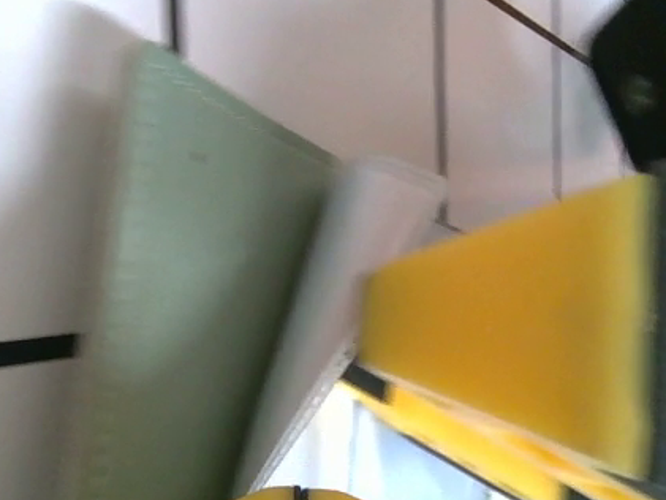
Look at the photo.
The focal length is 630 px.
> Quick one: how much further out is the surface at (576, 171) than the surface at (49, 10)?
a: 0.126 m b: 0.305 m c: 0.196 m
c
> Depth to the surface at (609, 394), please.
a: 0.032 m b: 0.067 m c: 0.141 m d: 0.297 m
b
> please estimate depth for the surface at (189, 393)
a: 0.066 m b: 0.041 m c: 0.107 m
c
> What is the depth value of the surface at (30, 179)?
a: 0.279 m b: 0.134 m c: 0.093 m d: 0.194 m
c
